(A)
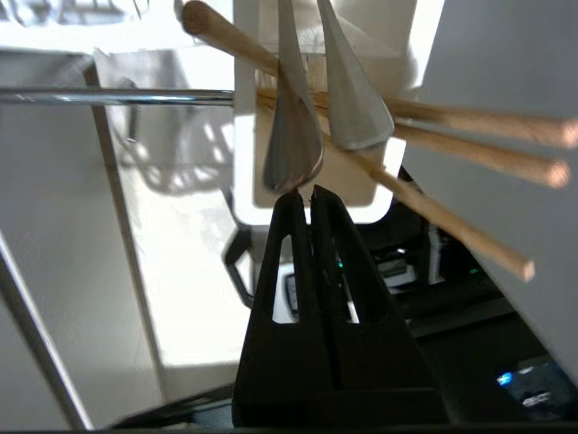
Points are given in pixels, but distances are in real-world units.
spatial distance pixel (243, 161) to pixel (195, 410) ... 29.6 centimetres
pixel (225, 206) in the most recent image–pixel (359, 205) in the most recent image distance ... 73.7 centimetres
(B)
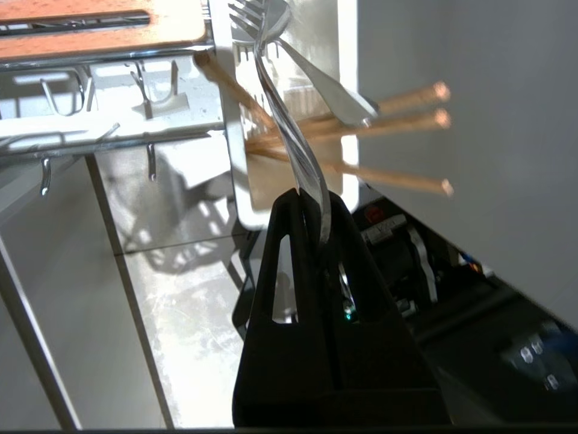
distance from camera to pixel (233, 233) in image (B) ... 91.7 centimetres
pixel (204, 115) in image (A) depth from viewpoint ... 78.2 centimetres
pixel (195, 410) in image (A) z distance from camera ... 37.5 centimetres
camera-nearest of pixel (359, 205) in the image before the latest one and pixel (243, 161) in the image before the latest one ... pixel (243, 161) in the image before the latest one
